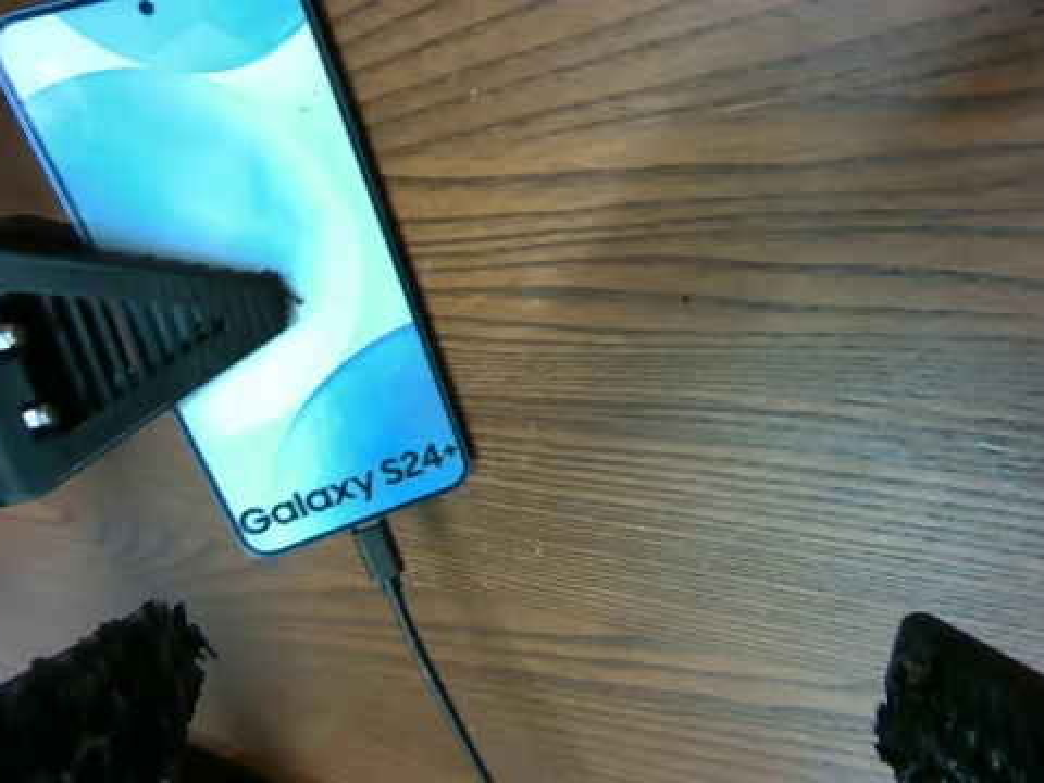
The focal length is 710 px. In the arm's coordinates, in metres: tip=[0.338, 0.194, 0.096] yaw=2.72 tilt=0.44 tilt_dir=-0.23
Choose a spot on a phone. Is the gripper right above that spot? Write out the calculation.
Phone: pixel (177, 96)
Where the gripper would land: (728, 343)
Gap right in the image ≈ -0.149 m
Gap up in the image ≈ 0.054 m
Image right, in the arm's axes = (cos(yaw), sin(yaw)) = (cos(2.72), sin(2.72)) = (-0.912, 0.409)
Image up, in the arm's axes = (-sin(yaw), cos(yaw)) = (-0.409, -0.912)
Move = gap right × image right + gap up × image up = -0.149 × (-0.912, 0.409) + 0.054 × (-0.409, -0.912) = (0.114, -0.110) m
Target = tip + move = (0.338, 0.194) + (0.114, -0.110) = (0.452, 0.084) m
Length of the move = √(0.114² + (-0.110)²) = 0.158 m
Lined up (within 0.02 m)? 0.158 ≥ 0.02, so no
